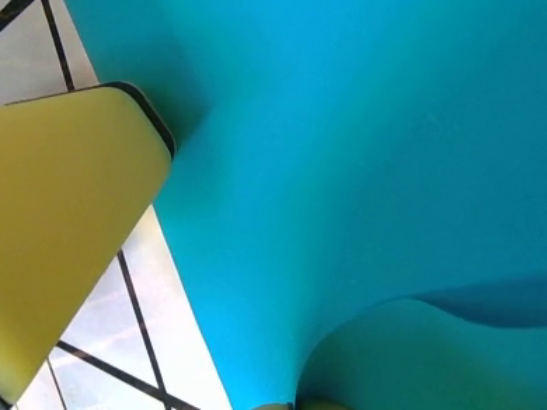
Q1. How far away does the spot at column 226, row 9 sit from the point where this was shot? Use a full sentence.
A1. Relative to the camera, the spot at column 226, row 9 sits at a depth of 7.7 cm.

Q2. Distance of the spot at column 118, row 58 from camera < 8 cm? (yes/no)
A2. No.

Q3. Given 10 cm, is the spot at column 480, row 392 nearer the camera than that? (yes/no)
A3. Yes.

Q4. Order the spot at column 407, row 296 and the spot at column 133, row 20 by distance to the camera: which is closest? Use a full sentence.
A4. Weighing the spot at column 407, row 296 against the spot at column 133, row 20 for camera distance, the nearer is the spot at column 407, row 296.

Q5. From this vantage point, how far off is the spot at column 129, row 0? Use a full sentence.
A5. Along the camera's viewing axis, the spot at column 129, row 0 is 9.5 cm out.

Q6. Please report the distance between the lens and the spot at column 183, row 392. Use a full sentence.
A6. From the look of it, the spot at column 183, row 392 is 12.9 cm from the camera.

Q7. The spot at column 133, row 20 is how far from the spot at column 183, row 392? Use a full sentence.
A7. The actual distance between the spot at column 183, row 392 and the spot at column 133, row 20 is close to 8.2 cm.

